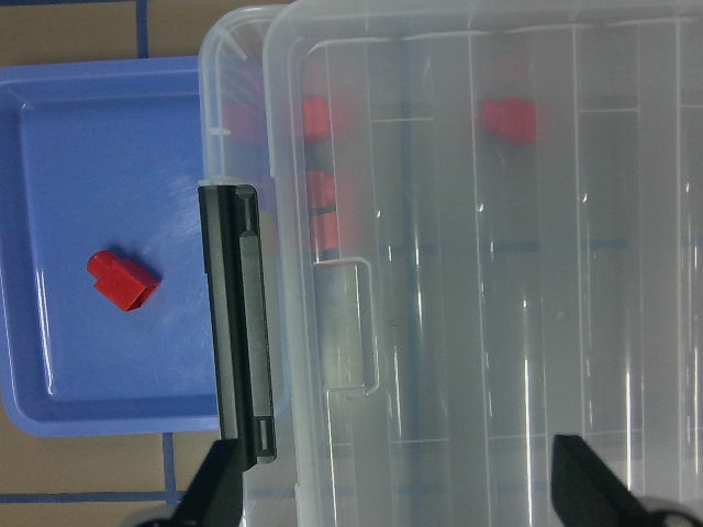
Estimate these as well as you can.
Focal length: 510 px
- Where along the depth axis is the point at (33, 314), counting from the camera?
- Roughly 18.8 in from the viewpoint.
- camera to the point at (33, 94) distance pls
- Close to 17.7 in.
- Checking: how far is the point at (156, 127) from the point at (183, 277)?
- About 5.5 in.
- Tell me how far into the scene the point at (196, 234) sits, measured from the camera.
- That's 18.6 in.
- Can you estimate how far the point at (33, 94) is from the point at (38, 178)?
- It's about 2.9 in.
- What is the depth value of the point at (152, 326)?
- I'd say 19.0 in.
